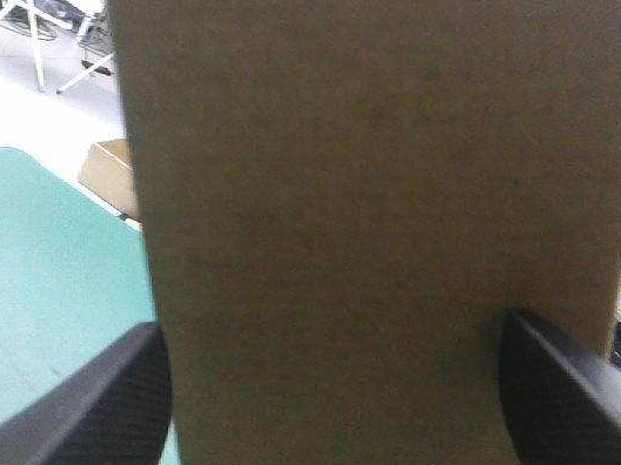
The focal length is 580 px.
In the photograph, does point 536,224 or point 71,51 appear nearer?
point 536,224

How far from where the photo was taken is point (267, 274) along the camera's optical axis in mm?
117

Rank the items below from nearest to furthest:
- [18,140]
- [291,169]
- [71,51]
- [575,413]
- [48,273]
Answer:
[575,413], [291,169], [48,273], [18,140], [71,51]

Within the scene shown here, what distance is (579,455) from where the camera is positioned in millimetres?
88

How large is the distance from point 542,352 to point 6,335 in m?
0.618

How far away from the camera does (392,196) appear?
0.111m

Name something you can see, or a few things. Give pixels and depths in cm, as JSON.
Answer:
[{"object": "flat board", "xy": [393, 211], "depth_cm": 11.2}]

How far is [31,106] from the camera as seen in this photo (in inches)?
130.43

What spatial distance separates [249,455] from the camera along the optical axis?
0.439 ft

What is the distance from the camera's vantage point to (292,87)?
10.4 centimetres

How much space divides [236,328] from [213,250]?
1.8 cm

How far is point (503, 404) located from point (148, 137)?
0.284 feet

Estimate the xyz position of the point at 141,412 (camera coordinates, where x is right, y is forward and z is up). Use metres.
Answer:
(-0.030, 0.106, -0.032)

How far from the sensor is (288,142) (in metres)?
0.107

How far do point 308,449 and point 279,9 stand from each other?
0.305 ft

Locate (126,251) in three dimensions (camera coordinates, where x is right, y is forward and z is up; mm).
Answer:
(-261, 842, -27)

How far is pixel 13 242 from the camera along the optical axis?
28.80 inches

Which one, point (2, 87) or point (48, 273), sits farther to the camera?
point (2, 87)
